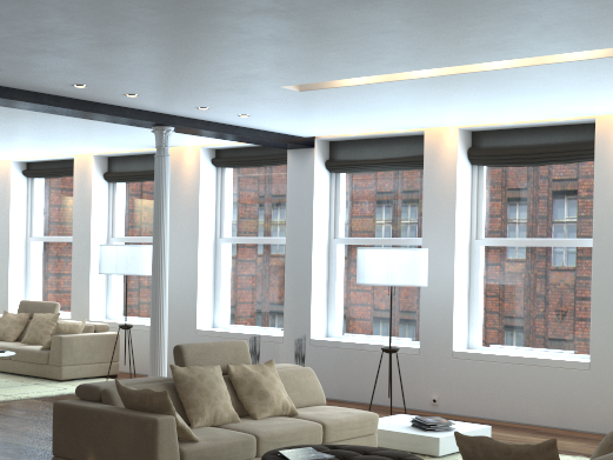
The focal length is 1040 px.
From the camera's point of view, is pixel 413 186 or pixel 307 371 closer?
pixel 307 371

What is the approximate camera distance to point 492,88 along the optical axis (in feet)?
28.2

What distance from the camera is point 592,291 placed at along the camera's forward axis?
1023 cm

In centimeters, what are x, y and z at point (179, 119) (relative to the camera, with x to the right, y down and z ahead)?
(-127, -110, 1036)

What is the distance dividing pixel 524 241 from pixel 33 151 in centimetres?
679

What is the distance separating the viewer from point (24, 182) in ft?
51.7

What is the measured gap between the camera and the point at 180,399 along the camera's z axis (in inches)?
289

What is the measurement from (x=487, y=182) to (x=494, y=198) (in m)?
0.19

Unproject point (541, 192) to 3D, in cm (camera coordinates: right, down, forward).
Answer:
(239, -38, 1096)

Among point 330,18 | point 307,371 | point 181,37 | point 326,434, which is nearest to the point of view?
point 330,18

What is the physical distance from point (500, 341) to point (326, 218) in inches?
101

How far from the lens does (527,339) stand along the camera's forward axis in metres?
10.9

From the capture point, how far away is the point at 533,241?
35.9 feet

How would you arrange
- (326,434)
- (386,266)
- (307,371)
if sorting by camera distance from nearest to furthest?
(326,434)
(307,371)
(386,266)

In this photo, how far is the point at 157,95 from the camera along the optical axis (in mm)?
9082

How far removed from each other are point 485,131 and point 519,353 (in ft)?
7.72

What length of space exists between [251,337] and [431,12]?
727 cm

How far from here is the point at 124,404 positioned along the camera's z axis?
675 cm

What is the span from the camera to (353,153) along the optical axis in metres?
12.2

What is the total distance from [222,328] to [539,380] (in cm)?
443

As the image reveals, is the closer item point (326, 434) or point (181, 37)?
point (181, 37)

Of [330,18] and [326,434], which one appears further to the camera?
[326,434]

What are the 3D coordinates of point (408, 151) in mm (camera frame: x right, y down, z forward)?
(1126, -872, 11789)
